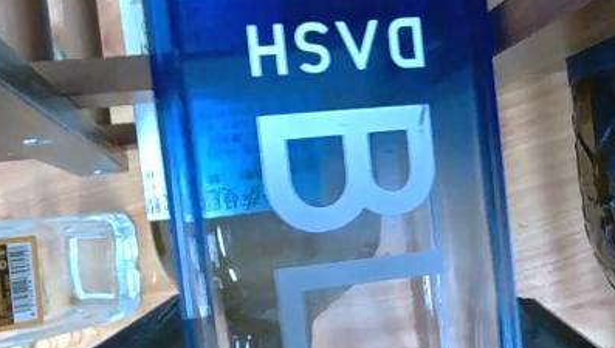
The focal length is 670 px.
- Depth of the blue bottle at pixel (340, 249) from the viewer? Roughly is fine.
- roughly 11 cm
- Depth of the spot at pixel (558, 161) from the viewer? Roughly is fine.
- roughly 25 cm
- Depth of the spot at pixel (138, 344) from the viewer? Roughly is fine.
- roughly 11 cm
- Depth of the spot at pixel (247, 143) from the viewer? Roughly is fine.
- roughly 11 cm
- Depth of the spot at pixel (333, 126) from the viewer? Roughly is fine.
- roughly 11 cm
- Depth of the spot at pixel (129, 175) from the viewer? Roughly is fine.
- roughly 40 cm
